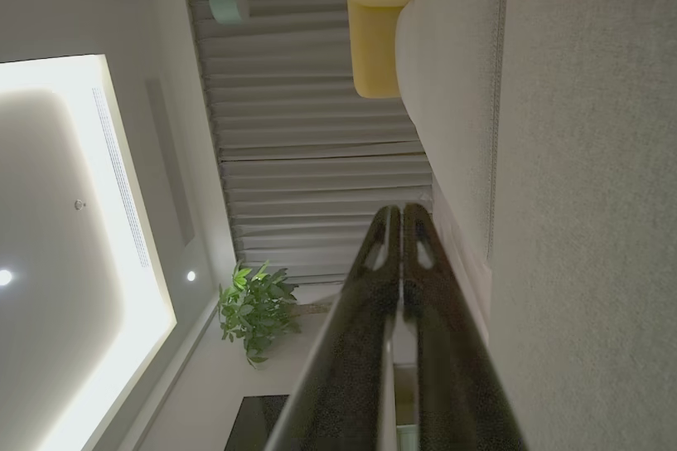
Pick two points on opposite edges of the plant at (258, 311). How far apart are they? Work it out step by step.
True span: about 72.3 cm
Edge pixels: (255, 275), (263, 361)
Span in the image = sqrt((263 - 255)^2 + (361 - 275)^2) = 86 px
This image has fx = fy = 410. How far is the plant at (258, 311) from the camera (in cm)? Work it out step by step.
Depth = focal length * true span / span in the image = 410 * 72.3 / 86 = 344.7 cm
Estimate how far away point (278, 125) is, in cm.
379.7
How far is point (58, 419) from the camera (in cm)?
242.0
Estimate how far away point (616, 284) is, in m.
0.194
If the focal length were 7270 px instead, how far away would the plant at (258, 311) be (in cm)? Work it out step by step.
Depth = focal length * true span / span in the image = 7270 * 72.3 / 86 = 6111.9 cm
